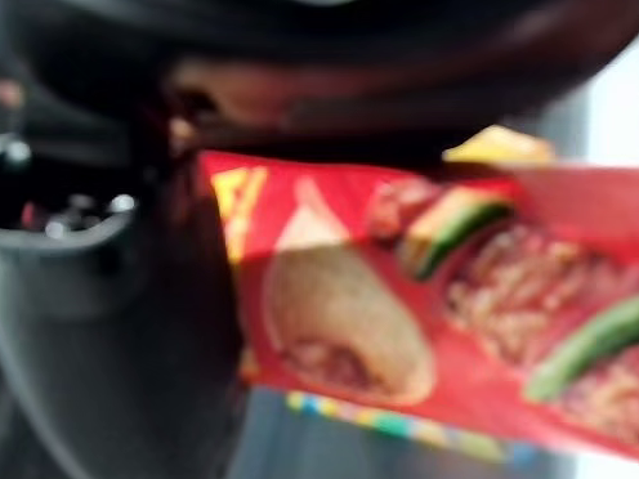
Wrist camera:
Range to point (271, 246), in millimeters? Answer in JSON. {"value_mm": 85}
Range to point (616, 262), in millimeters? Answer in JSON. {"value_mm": 68}
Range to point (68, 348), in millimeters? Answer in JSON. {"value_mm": 66}
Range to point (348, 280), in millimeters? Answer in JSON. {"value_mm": 82}
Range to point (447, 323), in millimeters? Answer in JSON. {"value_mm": 77}
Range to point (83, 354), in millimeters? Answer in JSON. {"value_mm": 67}
